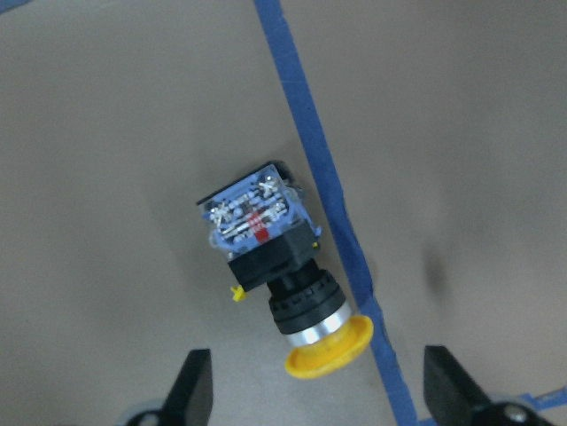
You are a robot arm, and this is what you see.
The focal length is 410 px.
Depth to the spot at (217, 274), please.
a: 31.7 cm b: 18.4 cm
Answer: b
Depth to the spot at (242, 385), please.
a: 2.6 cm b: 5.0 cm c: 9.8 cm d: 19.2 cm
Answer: d
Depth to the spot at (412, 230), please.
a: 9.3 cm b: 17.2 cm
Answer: b
